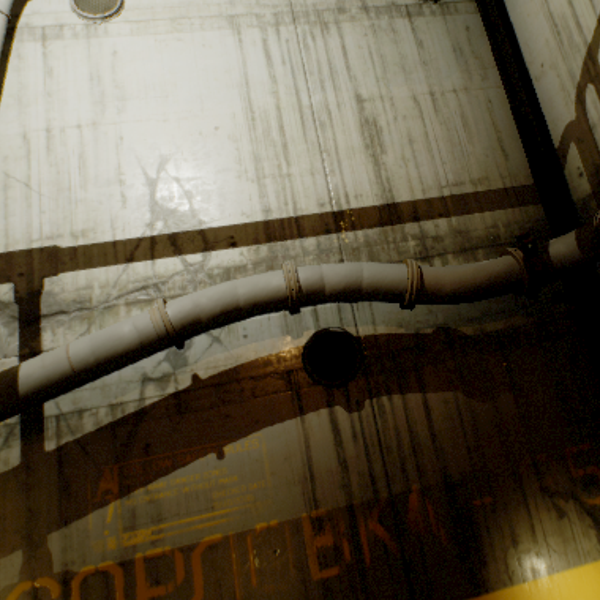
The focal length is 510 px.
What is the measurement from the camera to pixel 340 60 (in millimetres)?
8246

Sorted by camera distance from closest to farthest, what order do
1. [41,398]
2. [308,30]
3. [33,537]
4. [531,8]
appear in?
1. [41,398]
2. [33,537]
3. [531,8]
4. [308,30]

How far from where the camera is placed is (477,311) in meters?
7.29

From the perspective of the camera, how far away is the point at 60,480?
6.74m

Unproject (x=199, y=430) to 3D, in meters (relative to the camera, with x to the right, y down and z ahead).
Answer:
(-1.24, 1.64, 6.89)

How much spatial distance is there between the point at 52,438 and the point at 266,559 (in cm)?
304

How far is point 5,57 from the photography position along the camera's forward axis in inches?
318

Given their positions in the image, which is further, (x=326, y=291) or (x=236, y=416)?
(x=236, y=416)

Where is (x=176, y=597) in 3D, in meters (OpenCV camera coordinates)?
(-1.40, 3.46, 6.46)

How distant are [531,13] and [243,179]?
5279mm

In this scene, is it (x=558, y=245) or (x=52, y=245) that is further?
(x=52, y=245)

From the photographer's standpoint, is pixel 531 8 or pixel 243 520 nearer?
pixel 243 520

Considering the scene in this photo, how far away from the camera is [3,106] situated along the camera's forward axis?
790 cm

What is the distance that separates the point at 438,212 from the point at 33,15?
7.14m

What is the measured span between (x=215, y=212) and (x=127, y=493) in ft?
12.7

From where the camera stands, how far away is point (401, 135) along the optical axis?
7942 millimetres

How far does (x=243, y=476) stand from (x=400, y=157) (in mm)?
5200

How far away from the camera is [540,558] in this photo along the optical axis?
6557mm

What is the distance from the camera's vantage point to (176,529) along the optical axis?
21.7 feet

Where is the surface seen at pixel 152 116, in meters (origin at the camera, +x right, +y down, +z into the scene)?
(-2.22, -2.87, 7.92)

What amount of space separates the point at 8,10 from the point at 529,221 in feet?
27.9

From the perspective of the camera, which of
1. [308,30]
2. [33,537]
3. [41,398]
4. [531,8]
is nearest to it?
[41,398]

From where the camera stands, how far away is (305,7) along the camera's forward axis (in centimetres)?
848
